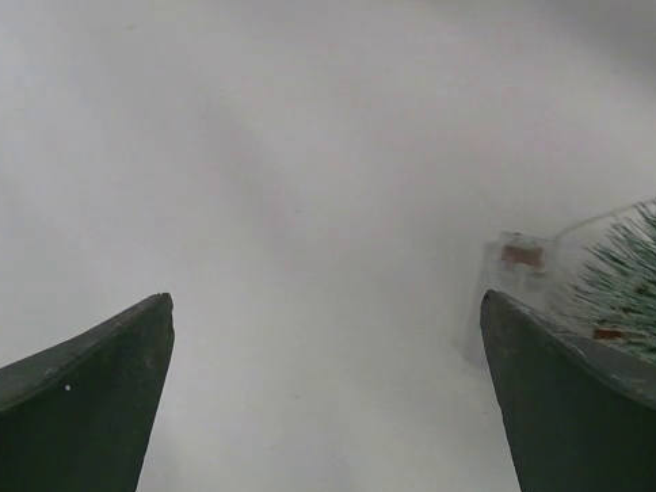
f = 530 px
What is the distance between the camera and the spot at (x=637, y=82)? Measure in cm. Tell me briefly.
33.7 centimetres.
Depth-wise, which is further back, the spot at (x=10, y=29) or the spot at (x=288, y=430)? Answer in a sentence.
The spot at (x=10, y=29) is the farther one.
How far is the spot at (x=37, y=273) from me, looking through this camera? Measure in cm. Answer in a sentence.
That's 35.4 centimetres.
So how far away from us is the spot at (x=163, y=320) in this picture? Measure in cm. Answer in a sentence.
It's 14.2 centimetres away.
What's the as-the-crow-flies distance from the spot at (x=4, y=137) to the spot at (x=10, y=29)? Measure in cm. Tell me briefly.
Around 11.2 centimetres.
Based on this photo, what's the distance between the spot at (x=632, y=430) and the spot at (x=288, y=430)? Measure in cm. Tell me briefly.
Close to 23.9 centimetres.
Order the spot at (x=632, y=430) and the spot at (x=4, y=137) by distance to the camera: which is closest? Answer in a sentence.
The spot at (x=632, y=430) is nearer the lens.
